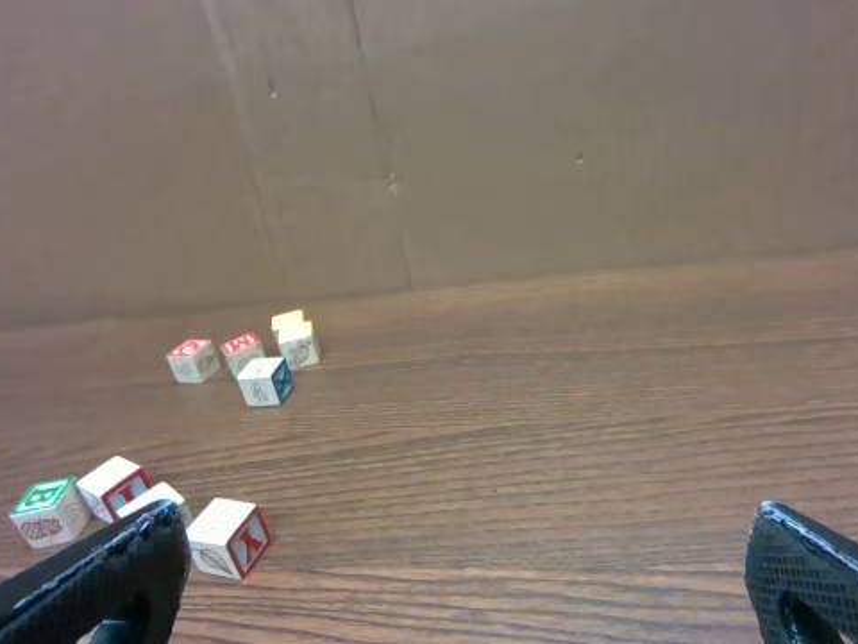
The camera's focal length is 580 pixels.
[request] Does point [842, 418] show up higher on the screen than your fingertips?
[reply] Yes
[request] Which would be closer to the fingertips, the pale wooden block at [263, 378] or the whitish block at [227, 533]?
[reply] whitish block
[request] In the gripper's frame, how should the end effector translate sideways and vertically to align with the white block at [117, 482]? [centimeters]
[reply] 22.6 left / 18.0 down
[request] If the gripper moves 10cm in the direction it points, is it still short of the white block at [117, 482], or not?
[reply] Yes
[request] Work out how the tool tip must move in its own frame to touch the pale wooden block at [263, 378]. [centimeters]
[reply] 16.3 left / 16.6 down / 33.2 forward
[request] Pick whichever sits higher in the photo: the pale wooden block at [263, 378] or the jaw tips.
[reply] The pale wooden block at [263, 378]
